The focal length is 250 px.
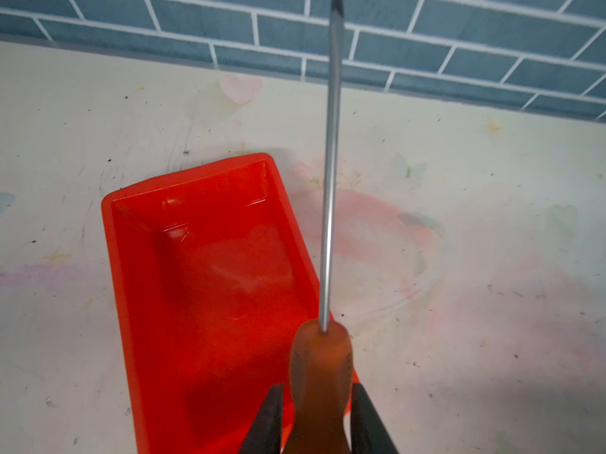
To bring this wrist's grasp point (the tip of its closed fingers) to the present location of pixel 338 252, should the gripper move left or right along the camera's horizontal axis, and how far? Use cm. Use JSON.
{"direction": "right", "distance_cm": 3.2}

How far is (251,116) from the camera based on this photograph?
1.045 feet

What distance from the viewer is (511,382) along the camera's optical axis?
0.720 feet

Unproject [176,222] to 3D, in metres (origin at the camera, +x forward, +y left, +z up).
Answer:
(0.250, 0.120, 0.003)

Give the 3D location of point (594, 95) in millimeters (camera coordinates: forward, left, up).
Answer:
(362, -429, 180)

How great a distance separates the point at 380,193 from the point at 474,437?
229 millimetres

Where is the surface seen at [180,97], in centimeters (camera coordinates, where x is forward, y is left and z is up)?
(32.7, 14.8, 14.6)

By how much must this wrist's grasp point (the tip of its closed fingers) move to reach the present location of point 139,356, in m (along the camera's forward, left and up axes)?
(0.073, 0.108, -0.021)

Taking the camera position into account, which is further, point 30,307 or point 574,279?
point 574,279

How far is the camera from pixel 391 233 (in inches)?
10.61

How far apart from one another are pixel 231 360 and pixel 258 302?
4.9 centimetres

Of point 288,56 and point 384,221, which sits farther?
point 288,56

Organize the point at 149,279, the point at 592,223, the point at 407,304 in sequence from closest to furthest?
the point at 149,279 → the point at 407,304 → the point at 592,223

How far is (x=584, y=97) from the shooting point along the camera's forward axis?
0.364 metres

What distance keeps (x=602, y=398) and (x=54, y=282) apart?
51.8 centimetres

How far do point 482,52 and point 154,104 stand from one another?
1.345 feet

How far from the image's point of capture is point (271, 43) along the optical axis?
1.092ft

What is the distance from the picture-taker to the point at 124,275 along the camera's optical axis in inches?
7.10

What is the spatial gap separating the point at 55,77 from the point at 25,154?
10.7 cm

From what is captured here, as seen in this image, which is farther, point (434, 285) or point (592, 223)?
point (592, 223)

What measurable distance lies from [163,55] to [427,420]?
49.6cm

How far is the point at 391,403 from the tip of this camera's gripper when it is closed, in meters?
0.162

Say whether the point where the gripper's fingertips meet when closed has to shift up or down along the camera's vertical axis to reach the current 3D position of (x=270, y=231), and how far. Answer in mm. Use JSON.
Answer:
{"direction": "up", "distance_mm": 51}

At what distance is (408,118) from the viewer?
33.6 centimetres

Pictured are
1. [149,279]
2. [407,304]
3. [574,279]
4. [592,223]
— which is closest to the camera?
[149,279]

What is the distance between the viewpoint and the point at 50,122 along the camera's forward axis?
304mm

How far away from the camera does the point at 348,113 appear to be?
0.332 metres
